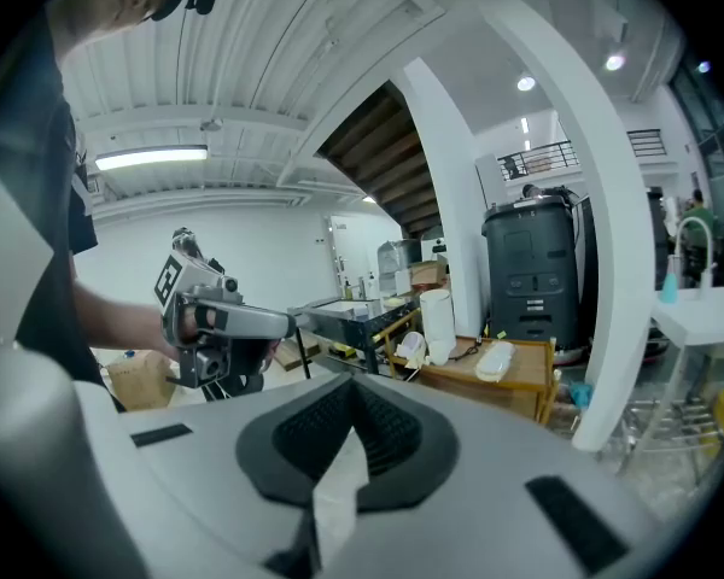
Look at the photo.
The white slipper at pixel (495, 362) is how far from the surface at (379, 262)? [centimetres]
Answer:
217 centimeters.
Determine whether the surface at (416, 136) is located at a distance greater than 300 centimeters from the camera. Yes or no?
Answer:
No.
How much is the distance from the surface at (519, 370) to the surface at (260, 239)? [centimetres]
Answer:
351 centimeters.
